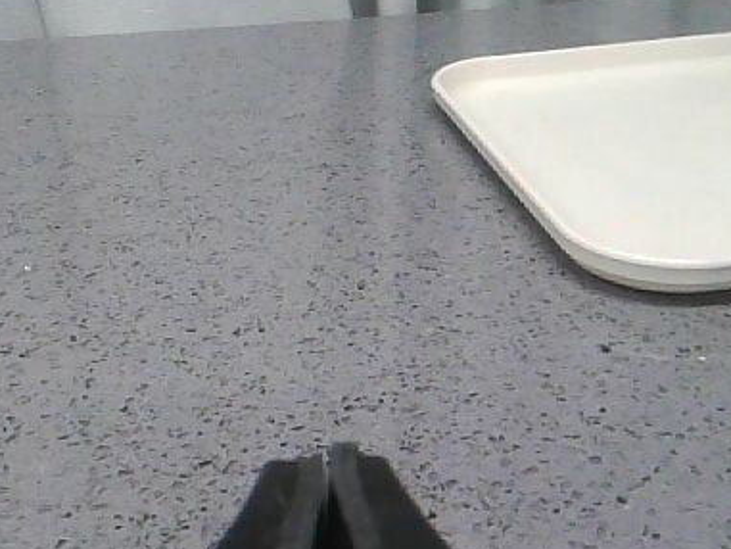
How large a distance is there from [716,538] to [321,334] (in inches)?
4.56

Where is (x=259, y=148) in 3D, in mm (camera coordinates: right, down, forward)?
(-45, -53, 397)

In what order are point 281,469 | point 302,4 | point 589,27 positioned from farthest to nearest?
point 302,4 → point 589,27 → point 281,469

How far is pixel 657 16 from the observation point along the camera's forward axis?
0.57 meters

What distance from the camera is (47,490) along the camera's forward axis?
0.21m

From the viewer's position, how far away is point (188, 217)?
0.34 meters

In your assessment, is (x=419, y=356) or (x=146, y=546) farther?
(x=419, y=356)

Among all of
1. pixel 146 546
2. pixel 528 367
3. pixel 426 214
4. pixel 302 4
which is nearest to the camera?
pixel 146 546

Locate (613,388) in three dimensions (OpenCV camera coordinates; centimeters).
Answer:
(6.2, 2.9, 23.9)

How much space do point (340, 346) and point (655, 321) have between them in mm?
88

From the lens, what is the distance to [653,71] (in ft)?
1.52

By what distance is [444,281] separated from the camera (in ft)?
0.96

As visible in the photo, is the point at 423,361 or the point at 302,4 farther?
the point at 302,4

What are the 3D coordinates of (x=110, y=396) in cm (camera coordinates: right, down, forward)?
(-6.6, 3.2, 24.1)

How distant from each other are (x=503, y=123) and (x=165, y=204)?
152 millimetres

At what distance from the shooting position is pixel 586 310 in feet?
0.90

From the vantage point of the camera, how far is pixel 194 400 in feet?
0.78

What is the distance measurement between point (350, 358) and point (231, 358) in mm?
33

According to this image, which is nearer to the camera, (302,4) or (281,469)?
(281,469)

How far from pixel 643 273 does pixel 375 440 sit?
0.10 meters

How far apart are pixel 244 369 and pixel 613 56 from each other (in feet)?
0.95

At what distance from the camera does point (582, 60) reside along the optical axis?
0.46m

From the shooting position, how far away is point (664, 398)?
235 mm
